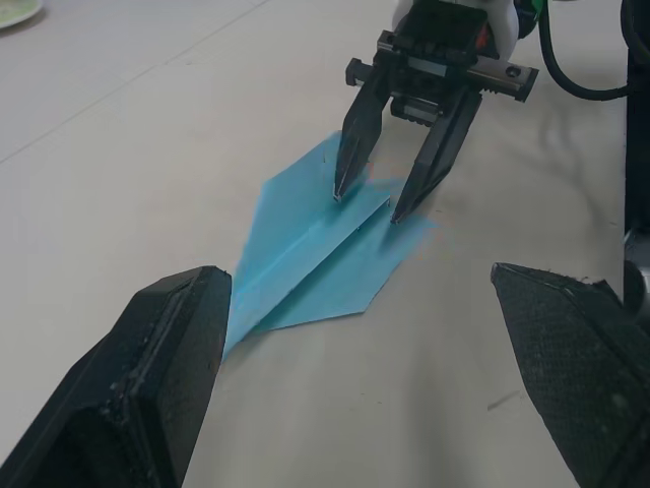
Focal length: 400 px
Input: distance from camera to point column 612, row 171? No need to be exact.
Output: About 25 cm from the camera.
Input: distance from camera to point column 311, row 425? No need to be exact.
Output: About 16 cm from the camera.
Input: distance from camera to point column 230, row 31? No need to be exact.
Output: About 42 cm from the camera.
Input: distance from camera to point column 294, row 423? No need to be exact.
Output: About 16 cm from the camera.
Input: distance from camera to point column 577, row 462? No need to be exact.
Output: About 7 cm from the camera.
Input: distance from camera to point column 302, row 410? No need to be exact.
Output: About 16 cm from the camera.
